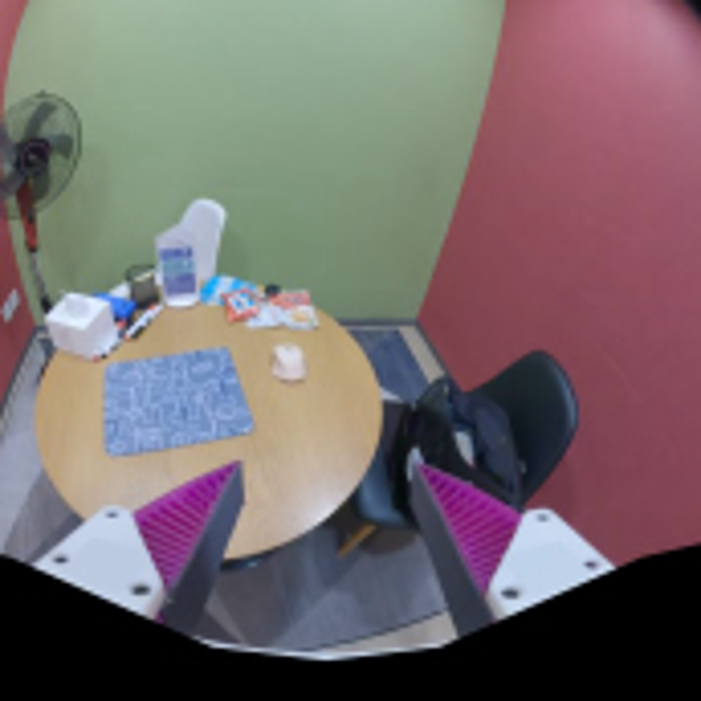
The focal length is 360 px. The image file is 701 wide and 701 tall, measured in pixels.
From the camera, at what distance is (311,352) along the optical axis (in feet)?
2.814

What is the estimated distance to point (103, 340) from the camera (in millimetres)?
704

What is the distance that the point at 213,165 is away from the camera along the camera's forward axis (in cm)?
133.1

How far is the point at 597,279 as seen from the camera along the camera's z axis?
3.433 ft

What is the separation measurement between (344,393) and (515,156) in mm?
1371

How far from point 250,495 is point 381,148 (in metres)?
1.563

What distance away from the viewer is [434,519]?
0.120m

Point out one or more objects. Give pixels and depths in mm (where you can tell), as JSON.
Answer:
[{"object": "blue patterned mat", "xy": [177, 401], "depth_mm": 656}, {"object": "black chair", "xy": [544, 401], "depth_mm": 891}, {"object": "standing fan", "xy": [30, 160]}, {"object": "round wooden desk", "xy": [328, 434], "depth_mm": 689}]

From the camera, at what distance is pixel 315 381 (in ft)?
2.599

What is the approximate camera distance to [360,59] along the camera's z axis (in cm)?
116.7

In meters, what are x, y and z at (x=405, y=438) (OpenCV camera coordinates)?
(0.150, 0.237, 0.940)

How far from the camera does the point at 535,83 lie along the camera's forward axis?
107.1cm

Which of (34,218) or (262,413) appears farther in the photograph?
(34,218)

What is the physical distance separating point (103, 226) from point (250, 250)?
0.766 meters

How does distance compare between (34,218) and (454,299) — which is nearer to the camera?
(34,218)

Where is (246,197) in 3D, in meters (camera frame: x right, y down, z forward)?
(-0.471, -0.703, 1.487)

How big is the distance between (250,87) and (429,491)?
5.213 ft

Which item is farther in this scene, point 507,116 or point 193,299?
point 507,116
